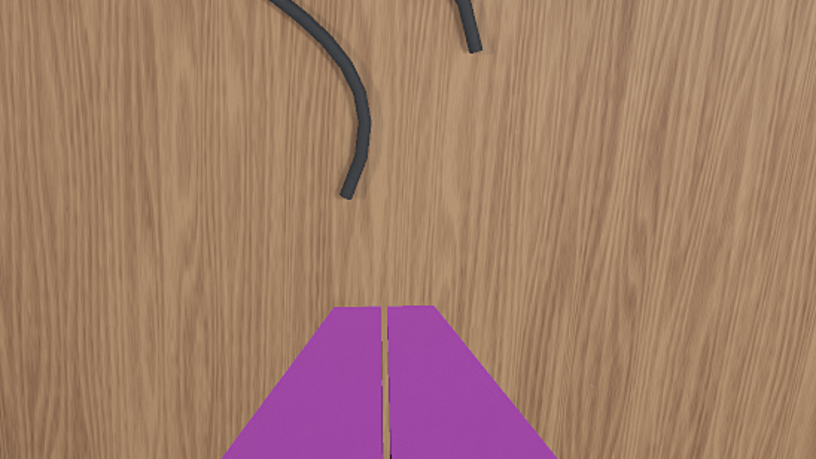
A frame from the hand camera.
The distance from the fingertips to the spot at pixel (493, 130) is 25.1 cm.
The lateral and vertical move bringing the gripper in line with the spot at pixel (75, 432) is 15.3 cm to the left and 18.6 cm down.
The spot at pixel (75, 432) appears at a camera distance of 38.1 cm.
